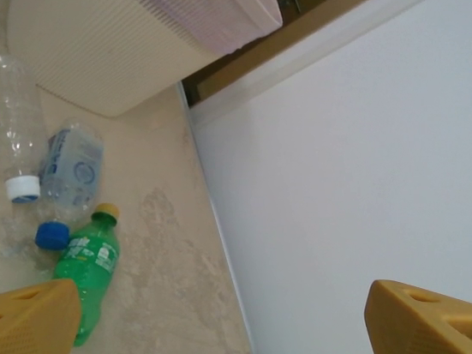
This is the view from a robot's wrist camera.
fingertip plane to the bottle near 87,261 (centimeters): 20.1
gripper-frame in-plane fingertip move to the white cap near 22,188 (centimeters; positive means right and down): [-20.3, 9.3]
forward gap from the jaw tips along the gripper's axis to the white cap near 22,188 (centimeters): 22.6
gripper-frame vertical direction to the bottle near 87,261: down
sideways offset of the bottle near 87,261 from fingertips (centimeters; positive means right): -14.1
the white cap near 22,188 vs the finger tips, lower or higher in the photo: higher
